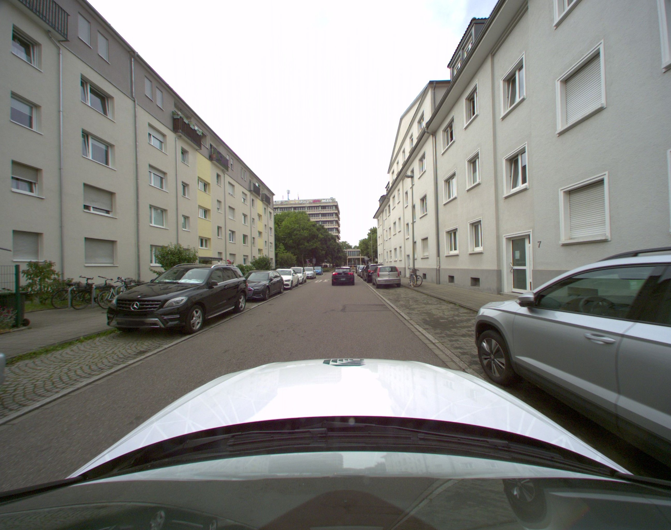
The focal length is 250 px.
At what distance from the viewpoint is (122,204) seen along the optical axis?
14911 millimetres

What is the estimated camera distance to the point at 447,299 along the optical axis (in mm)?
9894

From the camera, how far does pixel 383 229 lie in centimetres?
4005

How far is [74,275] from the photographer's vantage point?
12197 millimetres

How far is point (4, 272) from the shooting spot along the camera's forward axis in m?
9.67

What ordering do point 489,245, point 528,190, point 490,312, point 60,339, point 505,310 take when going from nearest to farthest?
point 505,310 < point 490,312 < point 60,339 < point 528,190 < point 489,245

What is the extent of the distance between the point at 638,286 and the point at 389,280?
14346 millimetres

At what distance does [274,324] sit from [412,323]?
3.74 meters

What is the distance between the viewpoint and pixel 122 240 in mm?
14835

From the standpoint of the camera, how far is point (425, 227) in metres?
18.4

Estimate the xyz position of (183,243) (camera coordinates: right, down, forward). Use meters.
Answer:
(-12.79, -1.63, 20.51)

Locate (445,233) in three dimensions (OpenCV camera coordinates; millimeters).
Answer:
(6401, -1784, 15292)

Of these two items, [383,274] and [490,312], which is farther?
[383,274]

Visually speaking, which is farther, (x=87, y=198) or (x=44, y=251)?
(x=87, y=198)

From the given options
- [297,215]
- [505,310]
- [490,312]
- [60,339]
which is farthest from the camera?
[297,215]

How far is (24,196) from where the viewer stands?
33.9ft

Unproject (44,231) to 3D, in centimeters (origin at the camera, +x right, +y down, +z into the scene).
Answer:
(-1298, -139, 1103)

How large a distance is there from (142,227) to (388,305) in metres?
16.7

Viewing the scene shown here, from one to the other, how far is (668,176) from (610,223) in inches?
50.7

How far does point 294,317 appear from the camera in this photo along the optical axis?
7.68m

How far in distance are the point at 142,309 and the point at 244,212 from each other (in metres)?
29.7

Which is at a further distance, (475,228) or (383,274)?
(383,274)

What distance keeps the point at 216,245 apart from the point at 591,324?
28.2 metres
